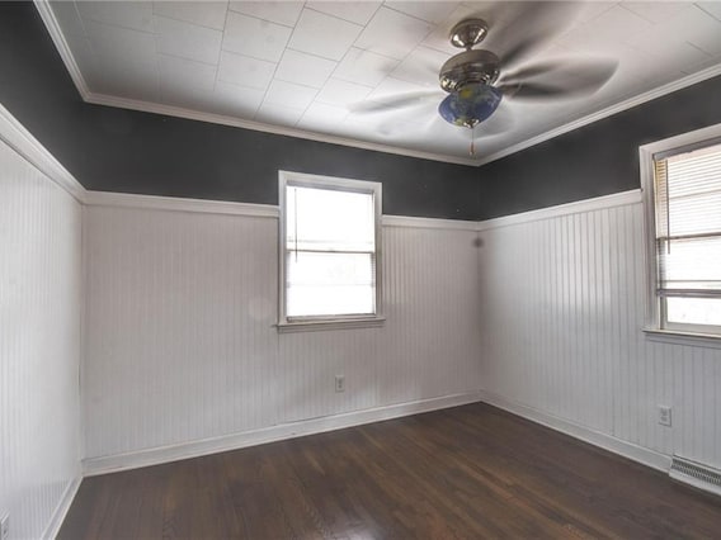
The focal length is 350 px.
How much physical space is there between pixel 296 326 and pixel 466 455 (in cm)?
171

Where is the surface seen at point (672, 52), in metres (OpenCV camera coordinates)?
(1.86, -1.31, 2.17)

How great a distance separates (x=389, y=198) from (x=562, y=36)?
1.90 metres

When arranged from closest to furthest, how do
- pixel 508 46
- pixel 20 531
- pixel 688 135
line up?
pixel 20 531 → pixel 508 46 → pixel 688 135

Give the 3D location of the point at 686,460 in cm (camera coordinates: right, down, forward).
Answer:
(217, 128, 243)

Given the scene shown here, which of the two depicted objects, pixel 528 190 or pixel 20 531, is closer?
pixel 20 531

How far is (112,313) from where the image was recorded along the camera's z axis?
7.96 ft

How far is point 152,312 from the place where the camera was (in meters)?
2.55

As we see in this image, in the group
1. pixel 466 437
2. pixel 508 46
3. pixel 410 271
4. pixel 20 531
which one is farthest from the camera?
pixel 410 271

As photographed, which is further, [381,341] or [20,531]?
[381,341]

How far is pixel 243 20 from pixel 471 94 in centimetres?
126

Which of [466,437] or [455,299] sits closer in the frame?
[466,437]

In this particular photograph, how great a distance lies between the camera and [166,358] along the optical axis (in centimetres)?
258

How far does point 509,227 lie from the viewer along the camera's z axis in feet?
12.3

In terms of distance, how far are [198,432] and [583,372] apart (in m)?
3.22

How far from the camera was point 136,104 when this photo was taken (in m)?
2.54

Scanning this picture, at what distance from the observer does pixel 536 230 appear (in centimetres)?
346

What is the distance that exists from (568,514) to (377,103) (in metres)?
2.96

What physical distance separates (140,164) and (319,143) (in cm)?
150

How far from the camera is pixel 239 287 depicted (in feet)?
9.36

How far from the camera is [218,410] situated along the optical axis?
8.98 feet

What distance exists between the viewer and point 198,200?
2715 millimetres

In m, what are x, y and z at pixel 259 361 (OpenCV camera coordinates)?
(-0.86, 0.78, 2.91)
